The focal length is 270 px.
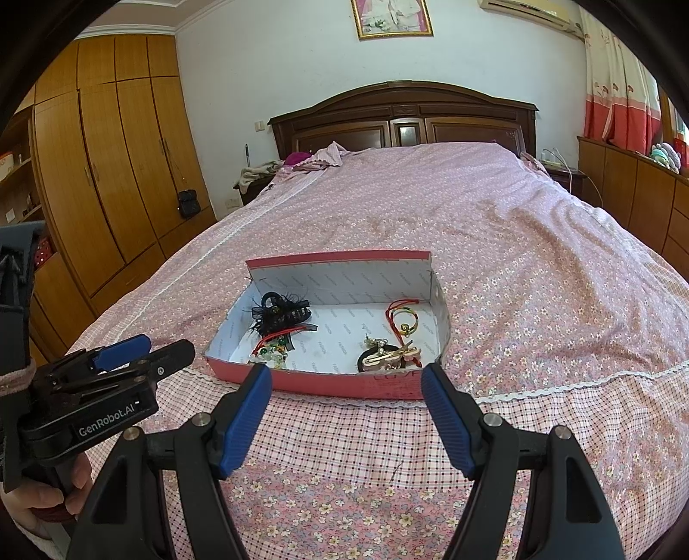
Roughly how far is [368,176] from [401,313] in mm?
990

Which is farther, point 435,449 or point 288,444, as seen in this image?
point 288,444

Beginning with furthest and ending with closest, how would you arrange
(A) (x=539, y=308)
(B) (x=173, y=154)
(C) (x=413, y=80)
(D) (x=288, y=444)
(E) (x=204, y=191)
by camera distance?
1. (E) (x=204, y=191)
2. (B) (x=173, y=154)
3. (C) (x=413, y=80)
4. (A) (x=539, y=308)
5. (D) (x=288, y=444)

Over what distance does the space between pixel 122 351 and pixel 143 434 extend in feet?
0.471

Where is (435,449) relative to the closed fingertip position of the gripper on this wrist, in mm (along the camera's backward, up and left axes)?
(-69, -98, -79)

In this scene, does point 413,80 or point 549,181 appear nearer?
point 549,181

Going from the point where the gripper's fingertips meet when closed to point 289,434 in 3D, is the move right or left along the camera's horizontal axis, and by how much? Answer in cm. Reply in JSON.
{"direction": "left", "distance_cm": 5.7}

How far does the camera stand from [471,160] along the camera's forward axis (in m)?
1.175

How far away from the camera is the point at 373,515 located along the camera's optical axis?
16.1 cm

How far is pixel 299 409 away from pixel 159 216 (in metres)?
2.207

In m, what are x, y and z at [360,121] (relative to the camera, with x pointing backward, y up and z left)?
(-1.621, 1.296, -0.108)

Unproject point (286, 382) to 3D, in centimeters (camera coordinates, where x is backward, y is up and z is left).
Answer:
(-26.3, -8.8, 6.2)

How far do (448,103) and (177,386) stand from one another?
2116mm

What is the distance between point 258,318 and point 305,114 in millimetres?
1936

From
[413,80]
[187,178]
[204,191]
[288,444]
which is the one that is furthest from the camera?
[204,191]

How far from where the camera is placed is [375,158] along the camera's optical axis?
136.2 cm

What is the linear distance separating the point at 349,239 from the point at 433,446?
467 mm

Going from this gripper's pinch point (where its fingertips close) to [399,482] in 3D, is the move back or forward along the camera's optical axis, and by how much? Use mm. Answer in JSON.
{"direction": "forward", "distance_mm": 54}

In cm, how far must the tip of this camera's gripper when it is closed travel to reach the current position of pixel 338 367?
17.5

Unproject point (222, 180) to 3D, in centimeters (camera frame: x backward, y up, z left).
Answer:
(-214.3, 112.5, 117.1)

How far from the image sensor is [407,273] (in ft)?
1.129

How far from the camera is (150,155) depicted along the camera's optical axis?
4.792 ft

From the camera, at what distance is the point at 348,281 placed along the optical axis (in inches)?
14.80

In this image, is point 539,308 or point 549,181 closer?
point 539,308

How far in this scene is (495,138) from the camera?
4.560 ft

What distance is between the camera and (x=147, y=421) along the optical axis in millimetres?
250

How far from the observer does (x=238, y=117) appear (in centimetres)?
174.5
